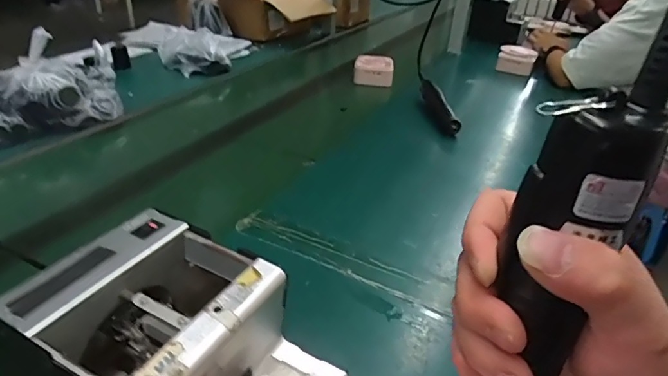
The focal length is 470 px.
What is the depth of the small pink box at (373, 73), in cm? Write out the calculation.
Endpoints: (353, 70), (393, 70)
True span ≈ 10.4 cm
Span in the image = 393 - 353 = 40 px
Distance = focal length * true span / span in the image = 470 * 10.4 / 40 = 122.2 cm
